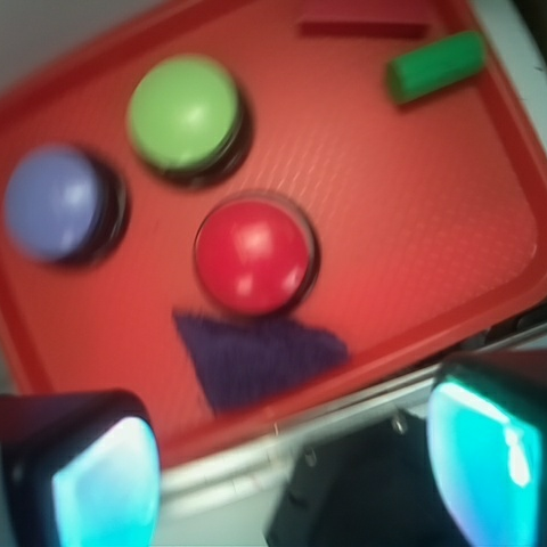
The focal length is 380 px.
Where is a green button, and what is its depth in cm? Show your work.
Location: (184, 112)
Edge pixels: (148, 162), (219, 65)
Size in pixels = √((219 - 148)² + (162 - 65)²) = 120 px
Physical size ≈ 8.0 cm
Distance from the camera = focal length × physical size / size in pixels = 380 × 8.0 / 120 = 25.3 cm
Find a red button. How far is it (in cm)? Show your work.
Location: (252, 254)
Edge pixels: (194, 255), (316, 255)
Size in pixels = 316 - 194 = 122 px
Physical size ≈ 8.0 cm
Distance from the camera = focal length × physical size / size in pixels = 380 × 8.0 / 122 = 24.9 cm
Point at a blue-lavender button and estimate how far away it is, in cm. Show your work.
Location: (56, 204)
Edge pixels: (5, 205), (125, 205)
Size in pixels = 125 - 5 = 120 px
Physical size ≈ 8.3 cm
Distance from the camera = focal length × physical size / size in pixels = 380 × 8.3 / 120 = 26.3 cm
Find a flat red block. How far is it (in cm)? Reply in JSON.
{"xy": [362, 18], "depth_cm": 25.6}
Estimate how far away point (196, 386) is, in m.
0.269
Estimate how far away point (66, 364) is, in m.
0.275
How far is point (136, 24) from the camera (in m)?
0.269
